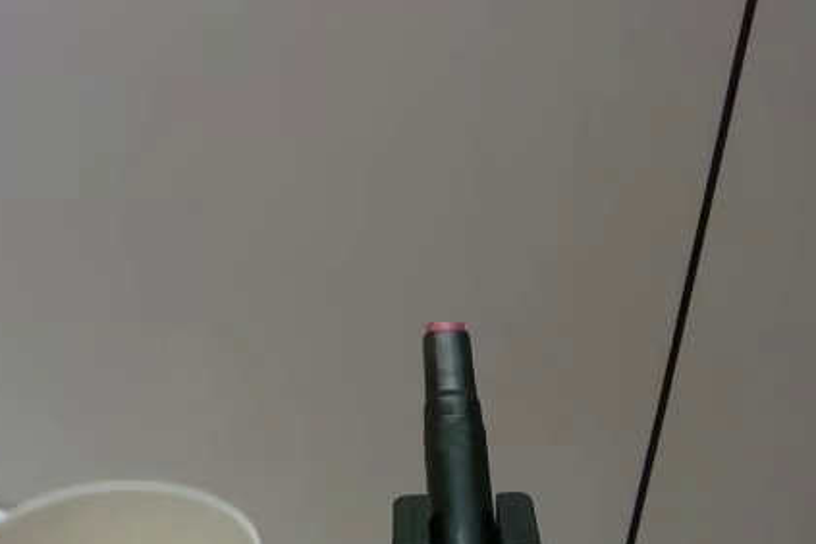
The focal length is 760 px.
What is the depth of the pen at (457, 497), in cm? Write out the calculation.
Actual size ~ 1.2 cm
Edge pixels: (430, 499), (490, 495)
Size in the image = sqrt((490 - 430)**2 + (499 - 495)**2) = 60 px
Depth = focal length * actual size / size in the image = 760 * 1.2 / 60 = 15.2 cm
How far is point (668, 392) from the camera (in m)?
0.35
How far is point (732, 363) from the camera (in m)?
0.34
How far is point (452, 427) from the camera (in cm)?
15.9
